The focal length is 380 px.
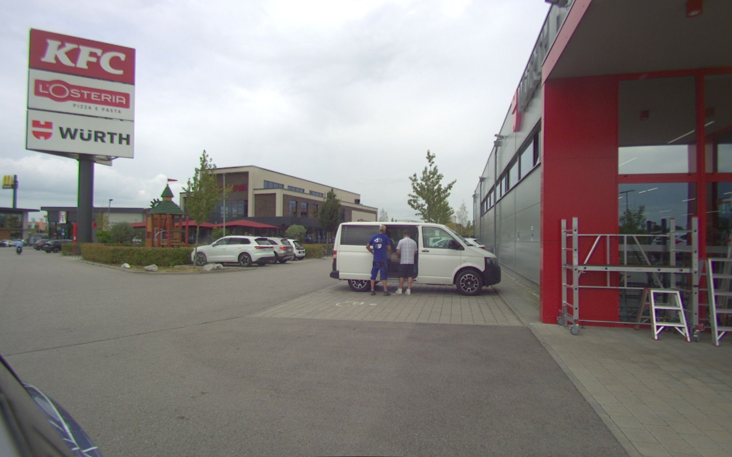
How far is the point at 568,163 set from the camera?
6274 millimetres

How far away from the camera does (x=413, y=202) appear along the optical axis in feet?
59.5

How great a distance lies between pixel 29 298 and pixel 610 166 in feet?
44.0

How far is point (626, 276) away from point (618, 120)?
2.42m

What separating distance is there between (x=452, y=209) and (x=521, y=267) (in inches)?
262

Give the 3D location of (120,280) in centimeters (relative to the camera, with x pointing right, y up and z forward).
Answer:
(-928, -199, 1470)

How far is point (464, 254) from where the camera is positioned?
33.0 feet

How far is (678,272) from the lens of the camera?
5482 mm

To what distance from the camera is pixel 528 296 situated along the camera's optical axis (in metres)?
9.68

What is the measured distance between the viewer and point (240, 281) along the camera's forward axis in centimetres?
1384

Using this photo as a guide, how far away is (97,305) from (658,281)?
11.1 meters

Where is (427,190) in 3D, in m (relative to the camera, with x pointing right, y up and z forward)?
(3.20, 1.71, 18.20)

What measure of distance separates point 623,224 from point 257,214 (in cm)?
3948

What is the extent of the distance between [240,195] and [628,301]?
41.6 meters

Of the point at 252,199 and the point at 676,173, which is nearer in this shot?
the point at 676,173

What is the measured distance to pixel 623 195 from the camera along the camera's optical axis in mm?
6147

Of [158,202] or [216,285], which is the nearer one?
[216,285]

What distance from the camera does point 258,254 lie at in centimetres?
2070

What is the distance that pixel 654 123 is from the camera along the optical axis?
28.6 feet

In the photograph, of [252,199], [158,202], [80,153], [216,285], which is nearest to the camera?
[216,285]

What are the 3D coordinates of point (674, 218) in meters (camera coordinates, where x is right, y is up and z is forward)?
(4.80, 0.13, 5.80)

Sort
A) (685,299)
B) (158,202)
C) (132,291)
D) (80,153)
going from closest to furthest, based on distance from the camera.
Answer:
1. (685,299)
2. (132,291)
3. (158,202)
4. (80,153)

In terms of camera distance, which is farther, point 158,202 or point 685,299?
point 158,202
